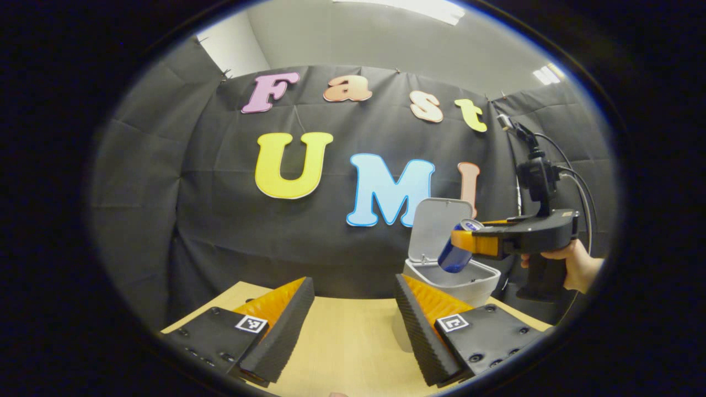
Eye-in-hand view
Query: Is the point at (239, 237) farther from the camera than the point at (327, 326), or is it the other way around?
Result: the point at (239, 237)
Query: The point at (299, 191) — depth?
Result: 71.6 centimeters
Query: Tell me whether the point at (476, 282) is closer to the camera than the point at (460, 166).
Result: yes
